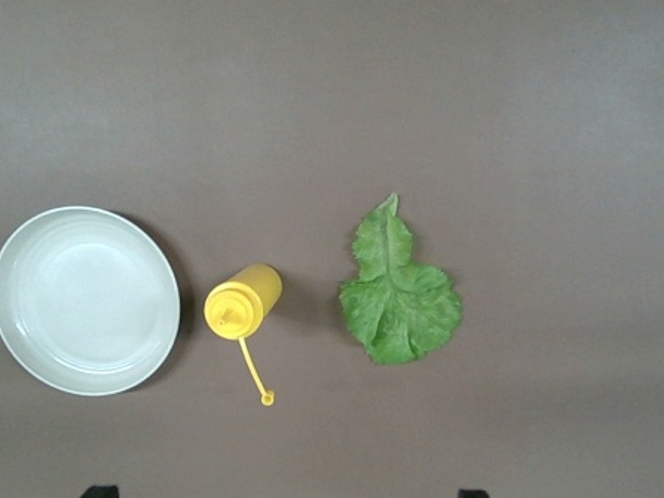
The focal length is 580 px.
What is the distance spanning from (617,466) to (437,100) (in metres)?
0.431

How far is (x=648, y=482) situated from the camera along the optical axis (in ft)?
1.971

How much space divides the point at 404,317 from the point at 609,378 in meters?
0.228

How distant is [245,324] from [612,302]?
38.1cm

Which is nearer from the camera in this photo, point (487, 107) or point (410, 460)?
point (487, 107)

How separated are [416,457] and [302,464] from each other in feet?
0.412

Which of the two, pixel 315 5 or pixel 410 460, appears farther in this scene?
pixel 410 460

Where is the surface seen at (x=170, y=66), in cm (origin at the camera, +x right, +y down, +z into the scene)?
(-16.0, -17.9, 58.0)

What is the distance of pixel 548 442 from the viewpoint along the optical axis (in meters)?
0.601

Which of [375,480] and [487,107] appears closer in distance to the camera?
[487,107]

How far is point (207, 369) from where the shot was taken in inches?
24.01

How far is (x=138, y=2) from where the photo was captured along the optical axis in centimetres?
57.5

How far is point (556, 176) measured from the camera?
1.884 ft

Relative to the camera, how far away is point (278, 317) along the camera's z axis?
601mm

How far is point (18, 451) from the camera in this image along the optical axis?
62.9 centimetres

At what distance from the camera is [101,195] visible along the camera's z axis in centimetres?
59.6

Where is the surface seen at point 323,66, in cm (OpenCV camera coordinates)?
(-0.9, -17.7, 57.4)

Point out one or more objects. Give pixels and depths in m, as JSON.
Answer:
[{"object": "lettuce", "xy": [401, 296], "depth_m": 0.575}]
